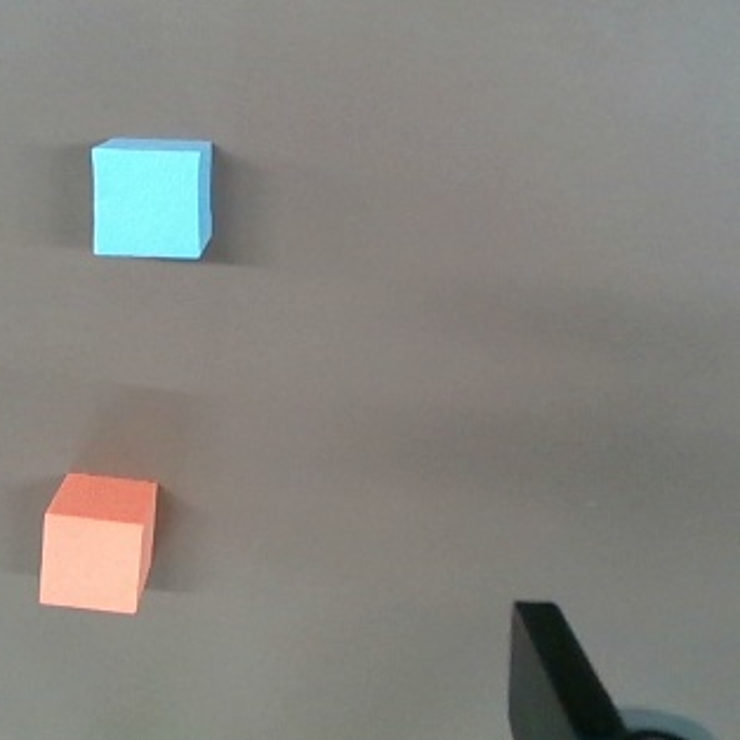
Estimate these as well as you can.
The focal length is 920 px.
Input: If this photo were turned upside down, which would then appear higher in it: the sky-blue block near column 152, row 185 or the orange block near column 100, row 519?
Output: the orange block
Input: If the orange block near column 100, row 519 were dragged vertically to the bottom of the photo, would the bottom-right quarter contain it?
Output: no
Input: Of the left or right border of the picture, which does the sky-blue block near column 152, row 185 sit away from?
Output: right
